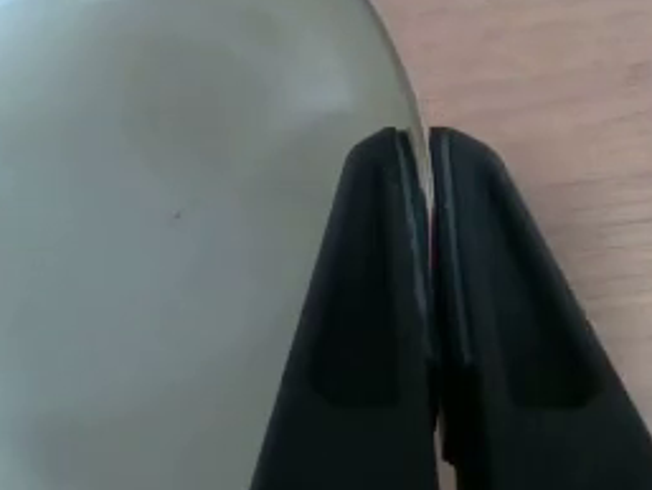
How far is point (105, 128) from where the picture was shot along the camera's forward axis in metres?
0.171

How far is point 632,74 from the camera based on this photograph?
0.161 meters

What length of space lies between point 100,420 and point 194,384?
20mm

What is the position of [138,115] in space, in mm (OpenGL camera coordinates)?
(-38, 27, -169)

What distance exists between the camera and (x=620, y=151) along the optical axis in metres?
0.158

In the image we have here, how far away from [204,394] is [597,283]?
0.251 feet

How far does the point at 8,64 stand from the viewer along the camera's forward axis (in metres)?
0.177

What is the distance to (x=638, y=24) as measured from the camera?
0.163 metres

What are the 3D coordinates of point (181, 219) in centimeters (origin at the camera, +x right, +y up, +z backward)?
(-2.8, 0.5, -16.5)

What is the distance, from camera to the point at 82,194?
0.171 meters

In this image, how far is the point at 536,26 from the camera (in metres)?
0.168

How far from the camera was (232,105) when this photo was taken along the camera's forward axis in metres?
0.163

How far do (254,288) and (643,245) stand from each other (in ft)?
0.241

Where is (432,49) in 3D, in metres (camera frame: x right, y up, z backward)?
(0.023, 0.041, -0.172)

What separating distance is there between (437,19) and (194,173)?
0.201 ft

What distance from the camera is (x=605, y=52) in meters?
0.164

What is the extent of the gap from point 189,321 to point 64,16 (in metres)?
0.070

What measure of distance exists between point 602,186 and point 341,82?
0.177 ft
